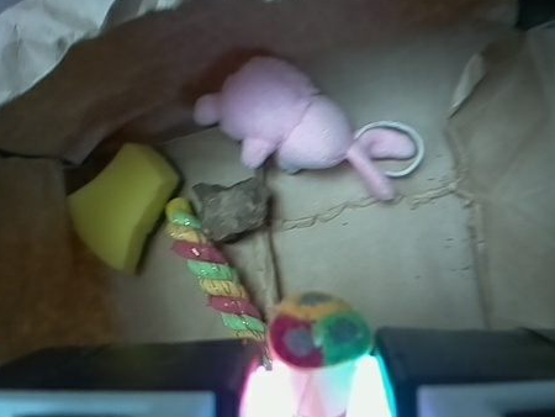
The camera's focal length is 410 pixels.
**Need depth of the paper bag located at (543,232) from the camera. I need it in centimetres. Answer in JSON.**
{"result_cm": 19.0}

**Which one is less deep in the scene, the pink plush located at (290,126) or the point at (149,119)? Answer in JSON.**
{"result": "pink plush located at (290,126)"}

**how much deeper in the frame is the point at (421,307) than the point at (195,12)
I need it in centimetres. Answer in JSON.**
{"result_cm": 3.5}

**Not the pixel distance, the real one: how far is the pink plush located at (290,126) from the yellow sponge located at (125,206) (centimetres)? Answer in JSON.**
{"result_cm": 8.8}

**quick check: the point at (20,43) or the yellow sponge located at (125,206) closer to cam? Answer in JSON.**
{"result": "point at (20,43)"}

